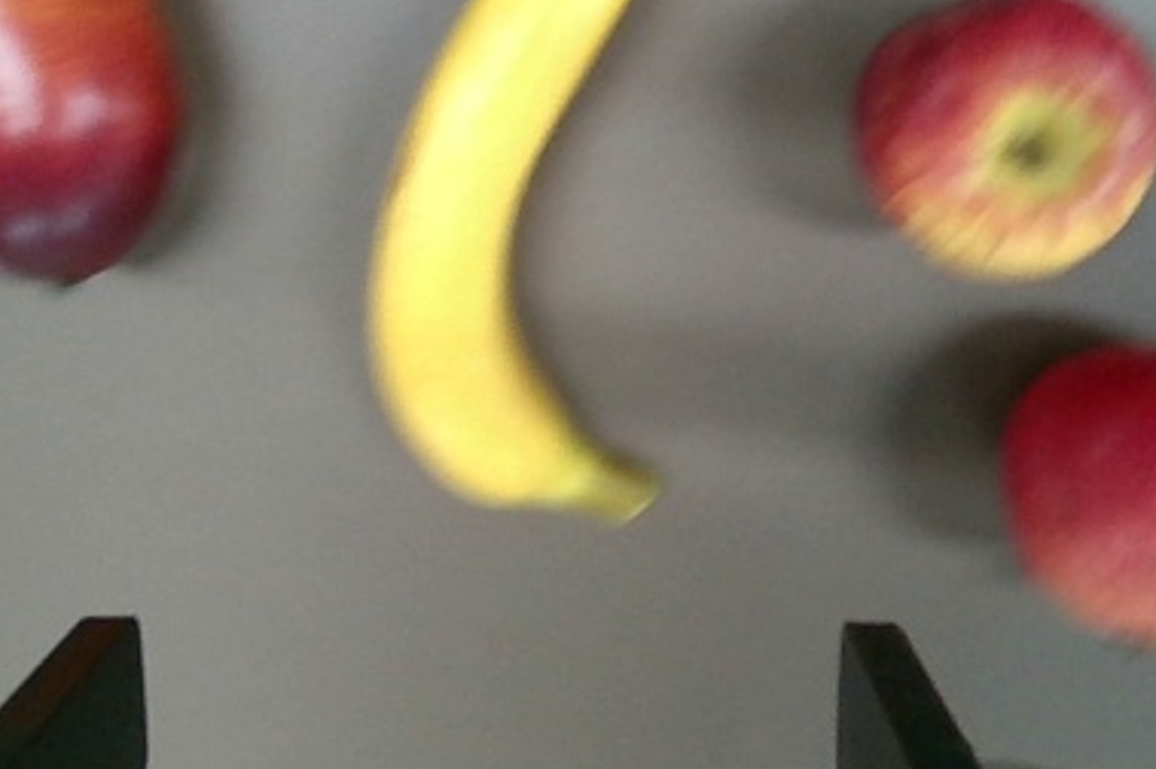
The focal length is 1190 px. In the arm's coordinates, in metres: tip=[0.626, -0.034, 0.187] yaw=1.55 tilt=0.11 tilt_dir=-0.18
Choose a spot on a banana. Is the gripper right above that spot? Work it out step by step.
Banana: at (492, 212)
Where the gripper would land: (542, 317)
Error right in the picture ≈ -0.011 m
Error up in the picture ≈ 0.039 m
Picture right, in the arm's axes = (cos(yaw), sin(yaw)) = (cos(1.55), sin(1.55)) = (0.021, 1.000)
Picture up, in the arm's axes = (-sin(yaw), cos(yaw)) = (-1.000, 0.021)
Move = error right × picture right + error up × picture up = -0.011 × (0.021, 1.000) + 0.039 × (-1.000, 0.021) = (-0.039, -0.010) m
Target = tip + move = (0.626, -0.034) + (-0.039, -0.010) = (0.587, -0.044) m
Distance to move = √((-0.039)² + (-0.010)²) = 0.040 m
Lined up (within 0.02 m)? 0.040 ≥ 0.02, so no
